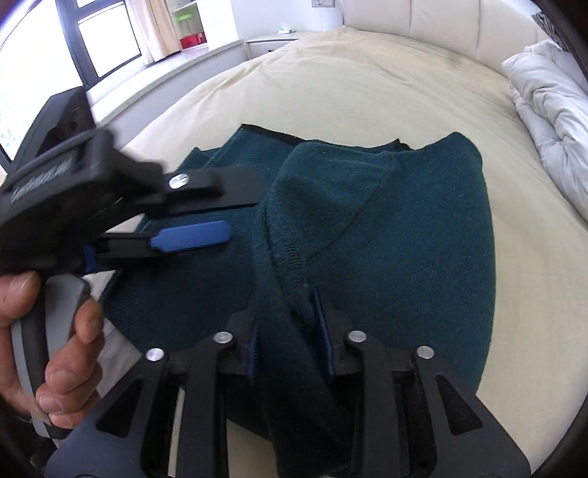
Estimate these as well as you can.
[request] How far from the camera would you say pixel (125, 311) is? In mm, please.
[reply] 140 mm.
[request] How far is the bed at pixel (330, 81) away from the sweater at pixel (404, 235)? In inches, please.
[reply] 14.2 in.
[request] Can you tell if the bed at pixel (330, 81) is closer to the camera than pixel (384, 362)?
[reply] No.
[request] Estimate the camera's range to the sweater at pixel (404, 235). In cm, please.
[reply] 13.7 cm.
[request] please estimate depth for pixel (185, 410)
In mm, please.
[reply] 43 mm.
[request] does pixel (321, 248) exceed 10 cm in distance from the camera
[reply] Yes.
